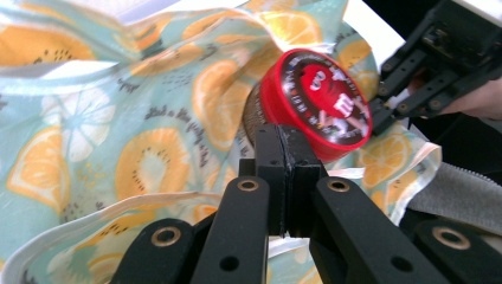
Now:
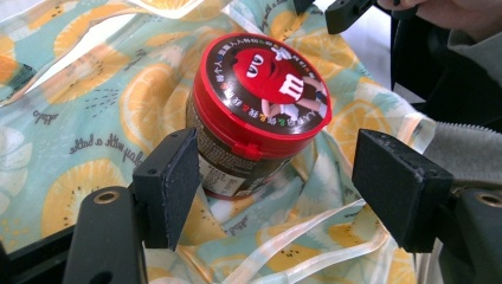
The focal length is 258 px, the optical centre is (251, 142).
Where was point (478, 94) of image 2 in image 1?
[487, 145]
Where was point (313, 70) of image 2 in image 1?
[360, 94]
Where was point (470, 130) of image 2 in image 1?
[474, 177]
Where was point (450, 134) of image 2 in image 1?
[455, 176]
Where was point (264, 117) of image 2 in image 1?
[320, 126]
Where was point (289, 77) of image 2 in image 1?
[342, 96]
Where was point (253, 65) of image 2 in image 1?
[317, 80]
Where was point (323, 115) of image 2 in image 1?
[365, 134]
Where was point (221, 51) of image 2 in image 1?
[292, 62]
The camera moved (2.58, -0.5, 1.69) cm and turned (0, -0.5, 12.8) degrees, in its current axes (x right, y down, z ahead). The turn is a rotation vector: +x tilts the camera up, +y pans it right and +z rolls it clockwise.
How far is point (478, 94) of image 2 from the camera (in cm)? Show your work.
Match in image 1: (487, 145)
Lens distortion: small
Corrected for the turn = (487, 145) rotated by (0, 0.5, -12.8) degrees = (486, 92)
Shift in x = 486 - 478 = 8 px, too small to triangulate
Estimated depth ≈ 34.2 cm
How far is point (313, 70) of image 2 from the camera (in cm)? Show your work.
Match in image 1: (360, 94)
Lens distortion: small
Corrected for the turn = (360, 94) rotated by (0, 0.5, -12.8) degrees = (349, 71)
Shift in x = 349 - 313 = 36 px
Pixels from centre = 349 - 251 = 98 px
Depth = (focal length · move right - pixels from centre · move ahead) / shift = (258 · 2.58 - 98 · 1.69) / 36 = (665.64 - 165.62) / 36 = 500.02 / 36 = 13.9 cm
